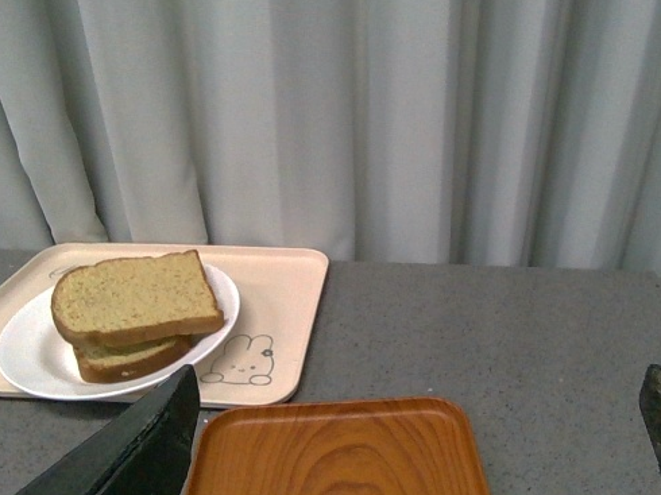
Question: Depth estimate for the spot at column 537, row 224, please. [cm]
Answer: Depth: 67.4cm.

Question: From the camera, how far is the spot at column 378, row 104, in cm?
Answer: Somewhere near 60.1cm.

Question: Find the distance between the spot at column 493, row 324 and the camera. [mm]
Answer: Approximately 563mm.

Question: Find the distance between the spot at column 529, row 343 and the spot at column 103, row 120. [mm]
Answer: I get 534mm.

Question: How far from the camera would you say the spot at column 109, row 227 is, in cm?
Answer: 72.5cm.

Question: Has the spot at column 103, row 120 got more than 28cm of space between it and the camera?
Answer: Yes

